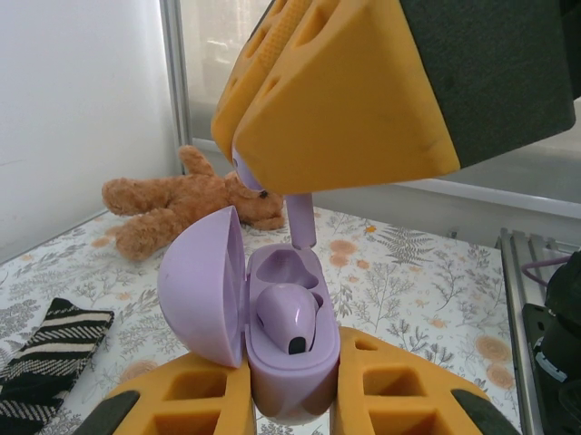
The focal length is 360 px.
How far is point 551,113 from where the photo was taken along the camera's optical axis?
69 mm

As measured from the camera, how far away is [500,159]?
67.6 centimetres

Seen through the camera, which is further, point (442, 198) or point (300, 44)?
point (442, 198)

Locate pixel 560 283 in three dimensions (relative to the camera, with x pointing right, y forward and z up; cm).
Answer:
(27.0, 34.8, -6.5)

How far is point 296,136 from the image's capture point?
0.068 m

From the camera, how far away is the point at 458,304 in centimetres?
49.8

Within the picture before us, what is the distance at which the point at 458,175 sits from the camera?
71.6cm

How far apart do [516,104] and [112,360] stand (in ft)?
1.465

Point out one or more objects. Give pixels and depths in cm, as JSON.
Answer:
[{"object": "open lilac charging case", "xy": [292, 358], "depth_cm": 7.2}]

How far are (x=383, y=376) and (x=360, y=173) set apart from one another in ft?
0.134

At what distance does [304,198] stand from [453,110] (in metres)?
0.045

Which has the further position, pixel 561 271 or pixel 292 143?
pixel 561 271

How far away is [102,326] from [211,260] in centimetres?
41.7

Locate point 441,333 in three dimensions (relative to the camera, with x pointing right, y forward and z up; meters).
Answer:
(0.195, 0.447, -0.147)

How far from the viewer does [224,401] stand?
0.062 metres

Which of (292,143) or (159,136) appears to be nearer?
(292,143)

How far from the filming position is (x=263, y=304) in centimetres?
7.7

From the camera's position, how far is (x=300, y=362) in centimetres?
7.1
